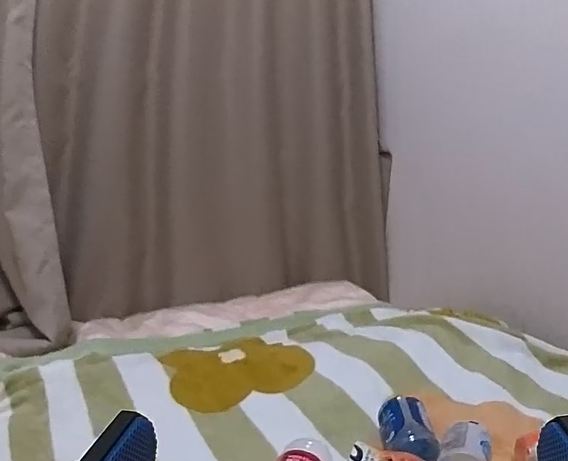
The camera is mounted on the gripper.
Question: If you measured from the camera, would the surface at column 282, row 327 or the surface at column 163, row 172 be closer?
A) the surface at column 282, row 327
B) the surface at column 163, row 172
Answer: A) the surface at column 282, row 327

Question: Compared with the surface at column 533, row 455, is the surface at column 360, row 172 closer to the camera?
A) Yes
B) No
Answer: B) No

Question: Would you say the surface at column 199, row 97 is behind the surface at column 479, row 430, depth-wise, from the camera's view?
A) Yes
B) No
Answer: A) Yes

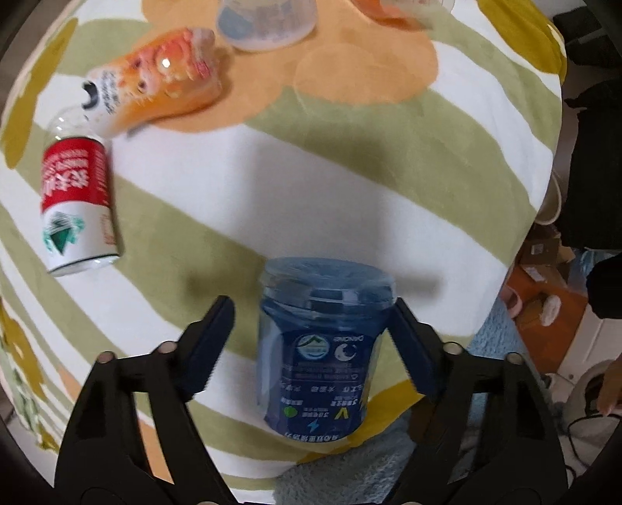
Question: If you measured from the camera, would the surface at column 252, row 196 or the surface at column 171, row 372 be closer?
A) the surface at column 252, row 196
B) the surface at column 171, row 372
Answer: B) the surface at column 171, row 372

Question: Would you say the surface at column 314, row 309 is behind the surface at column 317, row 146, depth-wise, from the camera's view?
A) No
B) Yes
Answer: A) No

